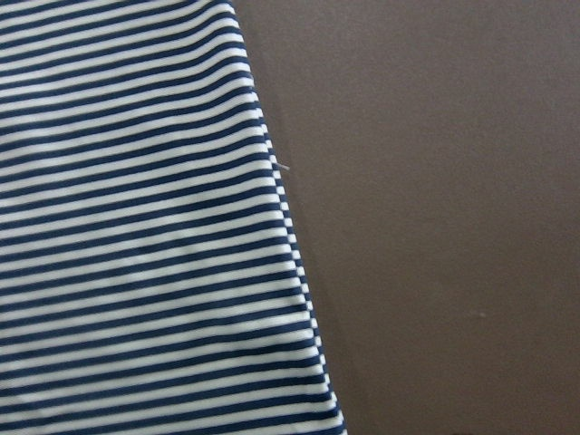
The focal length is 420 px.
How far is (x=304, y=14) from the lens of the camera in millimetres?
170

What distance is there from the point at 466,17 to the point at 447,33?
1.0 centimetres

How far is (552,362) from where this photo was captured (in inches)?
5.90

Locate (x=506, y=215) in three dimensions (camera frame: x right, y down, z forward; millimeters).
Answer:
(81, 0, 157)

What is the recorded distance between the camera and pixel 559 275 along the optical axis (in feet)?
0.50

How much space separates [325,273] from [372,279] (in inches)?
0.69

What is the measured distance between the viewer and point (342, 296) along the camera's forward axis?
0.16 m

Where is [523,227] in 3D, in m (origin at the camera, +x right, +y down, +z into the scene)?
(0.087, 0.004, 0.156)

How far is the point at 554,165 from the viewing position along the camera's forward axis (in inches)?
6.24

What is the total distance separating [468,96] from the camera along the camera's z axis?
6.42 inches

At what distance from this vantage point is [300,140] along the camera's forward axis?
6.45 inches

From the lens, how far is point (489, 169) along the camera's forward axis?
159 mm

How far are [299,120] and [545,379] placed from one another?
13.1 centimetres

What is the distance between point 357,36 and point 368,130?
0.04 meters

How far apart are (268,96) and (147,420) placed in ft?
0.42

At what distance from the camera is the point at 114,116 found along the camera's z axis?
171 millimetres

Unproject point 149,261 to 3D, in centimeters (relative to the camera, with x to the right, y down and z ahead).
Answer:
(-5.4, 1.7, 16.1)

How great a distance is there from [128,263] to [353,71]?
116 millimetres
